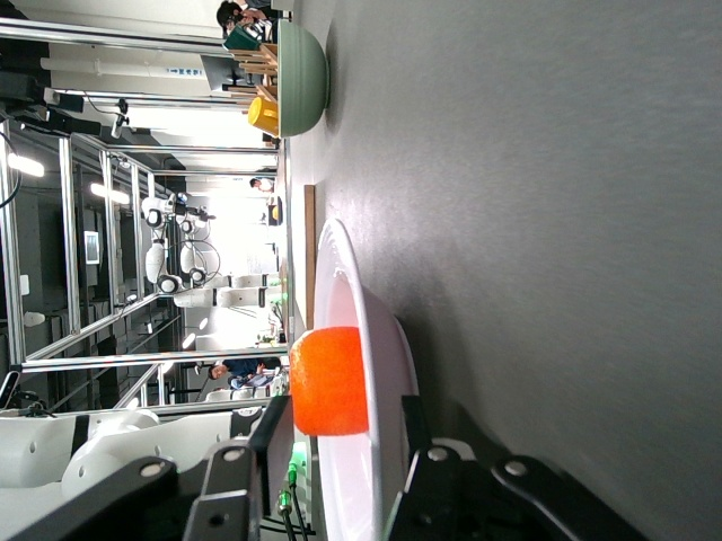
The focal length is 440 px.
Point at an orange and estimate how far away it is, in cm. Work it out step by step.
Pixel: (329, 382)
Edges: (323, 328), (331, 435)
Span in the image = √((331 - 323)² + (435 - 328)²) = 107 px
True span ≈ 4.9 cm
Depth = focal length · true span / span in the image = 440 · 4.9 / 107 = 20.1 cm
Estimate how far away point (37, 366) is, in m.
1.865
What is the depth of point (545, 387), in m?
0.113
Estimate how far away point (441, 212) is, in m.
0.180
